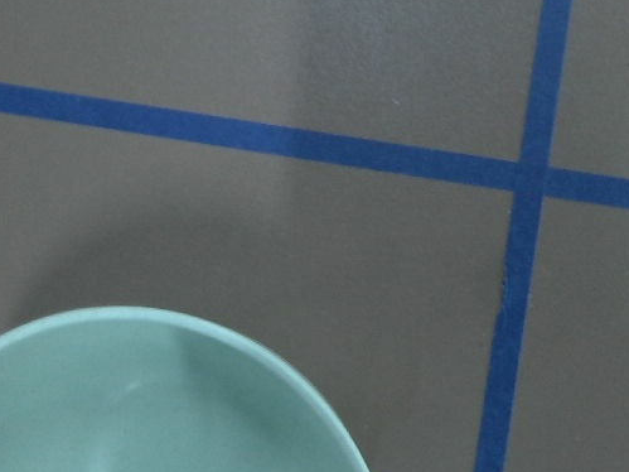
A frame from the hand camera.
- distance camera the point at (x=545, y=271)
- 19.9 cm
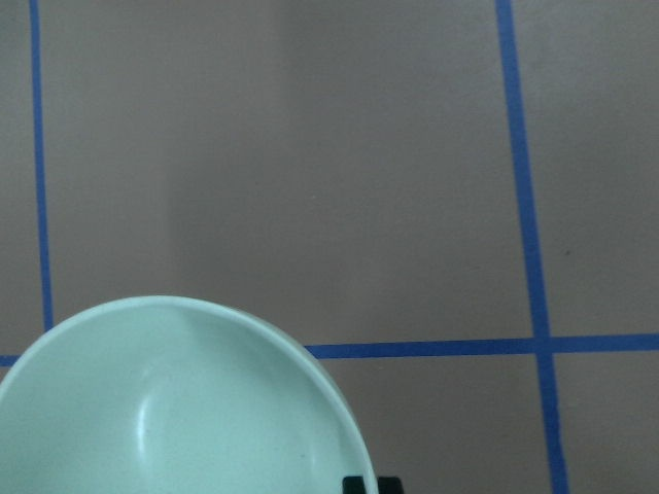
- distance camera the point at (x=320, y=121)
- 34.9 cm
